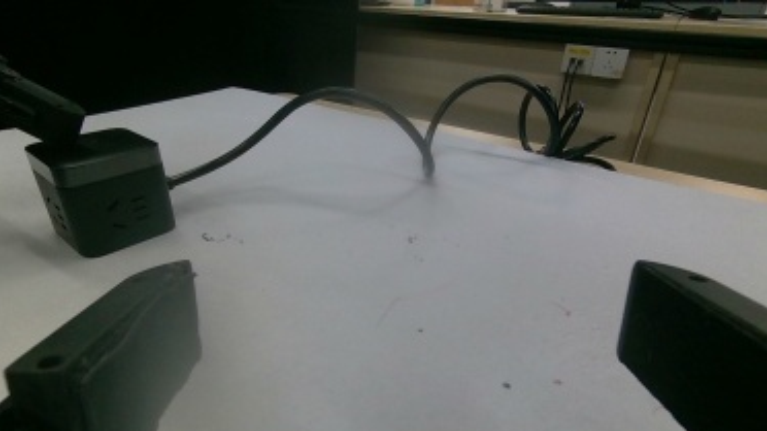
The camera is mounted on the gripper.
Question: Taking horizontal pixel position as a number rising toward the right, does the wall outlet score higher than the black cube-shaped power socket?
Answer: yes

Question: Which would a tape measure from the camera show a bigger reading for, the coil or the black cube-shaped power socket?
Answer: the coil

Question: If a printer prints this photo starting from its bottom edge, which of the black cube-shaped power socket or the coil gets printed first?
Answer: the black cube-shaped power socket

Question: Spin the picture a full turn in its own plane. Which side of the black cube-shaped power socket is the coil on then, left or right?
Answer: right

